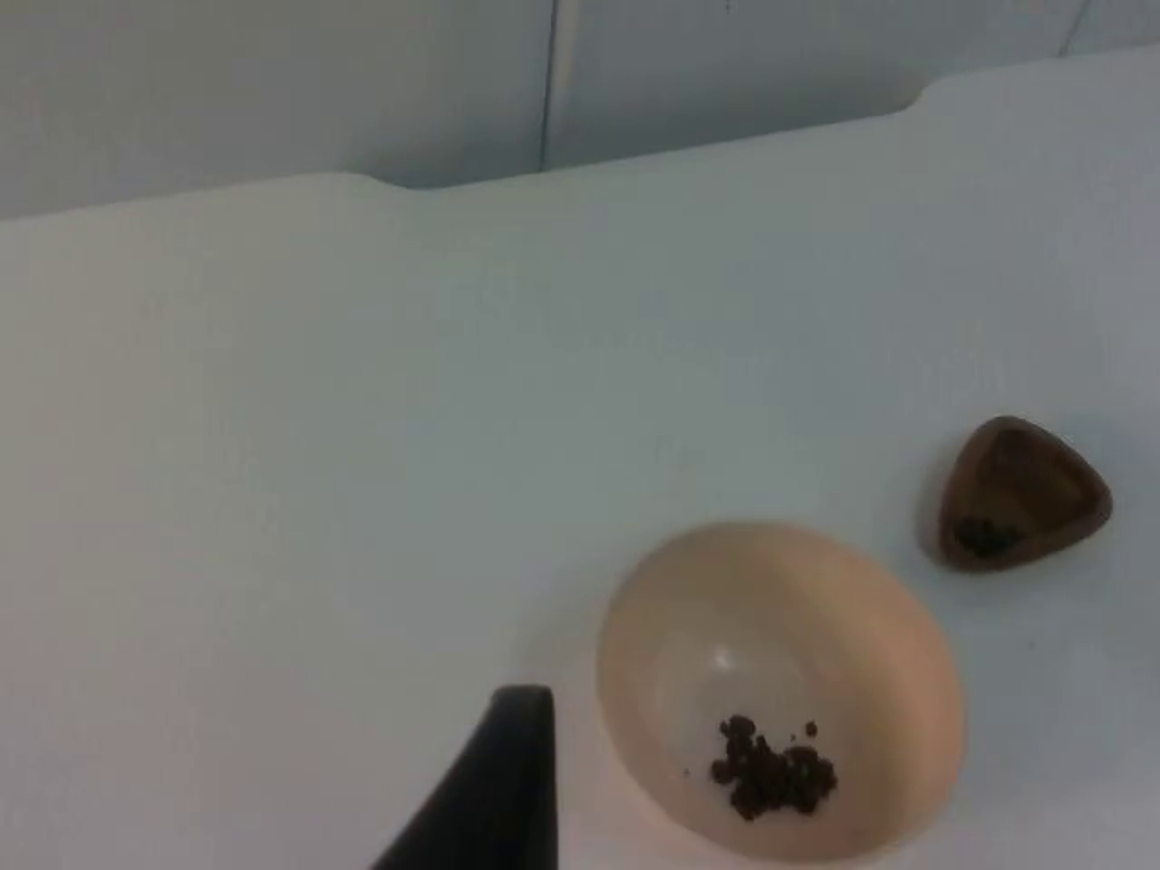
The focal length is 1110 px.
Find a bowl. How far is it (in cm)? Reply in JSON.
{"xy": [780, 686], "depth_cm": 49.5}
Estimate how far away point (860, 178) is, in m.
0.72
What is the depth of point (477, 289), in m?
0.62
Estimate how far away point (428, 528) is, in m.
0.53
